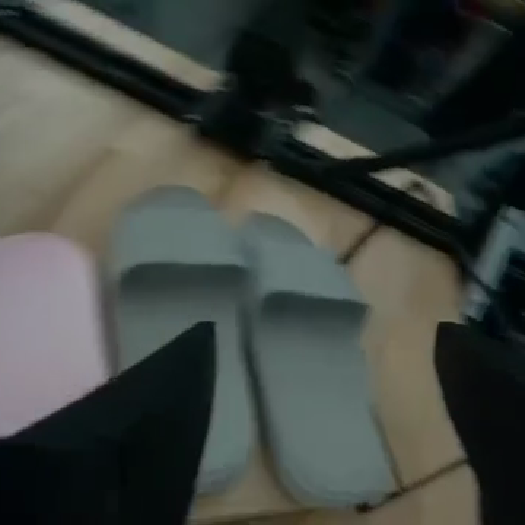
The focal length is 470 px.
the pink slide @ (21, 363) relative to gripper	Left: 159 millimeters; down: 86 millimeters; forward: 132 millimeters.
